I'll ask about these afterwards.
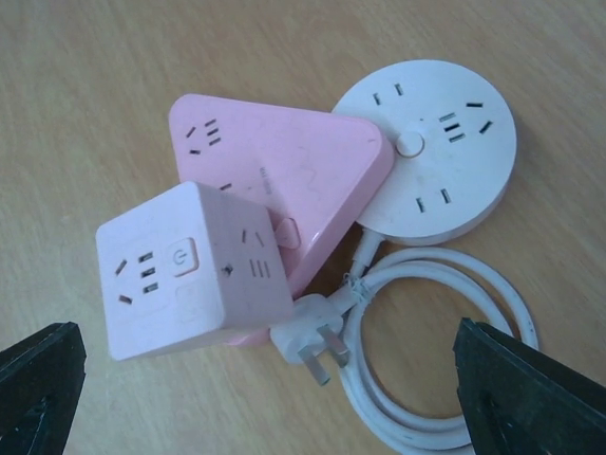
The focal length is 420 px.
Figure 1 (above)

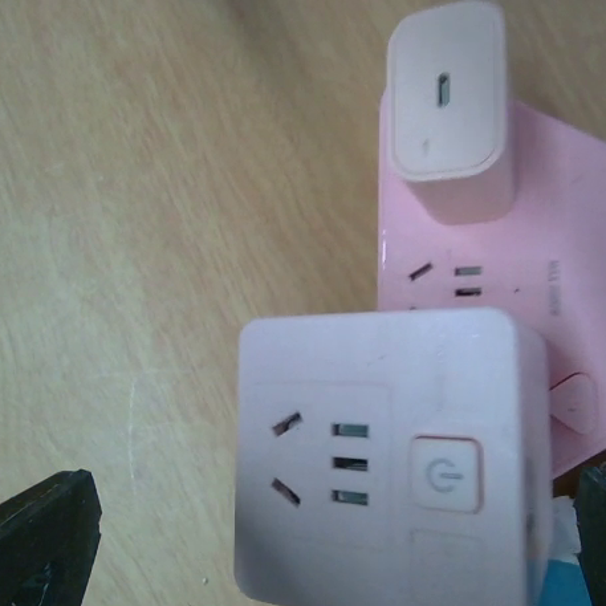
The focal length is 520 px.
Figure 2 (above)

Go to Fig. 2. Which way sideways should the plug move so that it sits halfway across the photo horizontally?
left
